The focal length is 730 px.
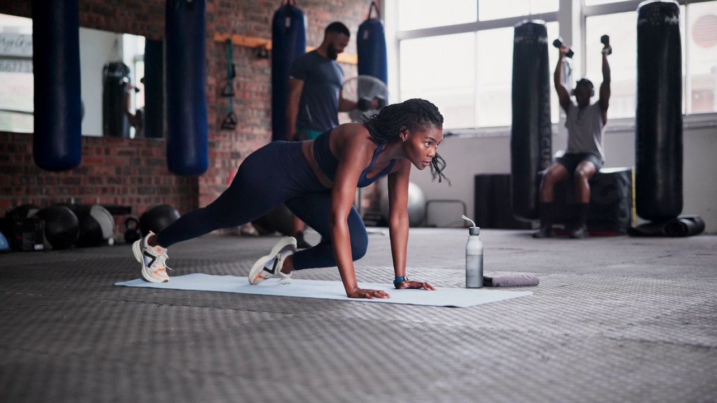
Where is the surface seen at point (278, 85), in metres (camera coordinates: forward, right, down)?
(6.82, -0.74, -1.08)

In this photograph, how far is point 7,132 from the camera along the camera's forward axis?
21.8ft

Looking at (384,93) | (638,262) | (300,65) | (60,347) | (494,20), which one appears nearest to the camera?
(60,347)

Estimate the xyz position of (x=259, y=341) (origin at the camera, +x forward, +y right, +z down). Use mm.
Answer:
(1959, -266, 375)

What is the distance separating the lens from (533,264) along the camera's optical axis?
14.1ft

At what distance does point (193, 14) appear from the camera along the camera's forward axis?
227 inches

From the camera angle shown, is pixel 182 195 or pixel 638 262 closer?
pixel 638 262

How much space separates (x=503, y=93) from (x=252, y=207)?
702 centimetres

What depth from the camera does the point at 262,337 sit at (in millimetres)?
2023

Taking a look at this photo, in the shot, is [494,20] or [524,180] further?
[494,20]

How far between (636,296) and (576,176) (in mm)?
4233

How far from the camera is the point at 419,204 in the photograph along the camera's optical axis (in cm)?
933

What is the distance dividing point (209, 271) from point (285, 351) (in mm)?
2231

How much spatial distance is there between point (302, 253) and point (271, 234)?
465 centimetres

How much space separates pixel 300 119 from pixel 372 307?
2876 mm

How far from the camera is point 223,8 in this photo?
8.23 m

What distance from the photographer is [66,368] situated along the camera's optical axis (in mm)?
1669

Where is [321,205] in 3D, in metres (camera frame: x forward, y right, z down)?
(3.03, -0.15, 0.02)

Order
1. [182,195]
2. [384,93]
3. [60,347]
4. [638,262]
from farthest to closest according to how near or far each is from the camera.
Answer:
[182,195] > [384,93] > [638,262] > [60,347]

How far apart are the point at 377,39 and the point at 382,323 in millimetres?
5433

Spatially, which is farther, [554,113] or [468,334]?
[554,113]

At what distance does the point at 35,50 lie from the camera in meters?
5.23

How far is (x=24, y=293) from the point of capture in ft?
10.0
